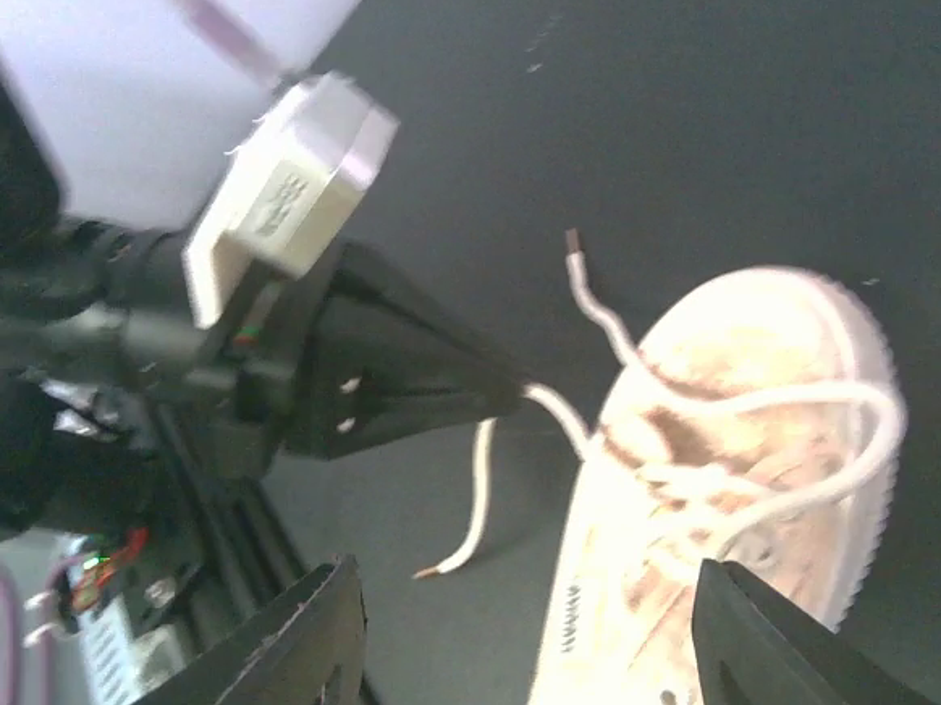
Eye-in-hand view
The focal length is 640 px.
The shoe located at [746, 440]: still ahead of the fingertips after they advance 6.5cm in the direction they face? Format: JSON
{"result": true}

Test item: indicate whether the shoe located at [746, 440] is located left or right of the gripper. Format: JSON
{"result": "right"}

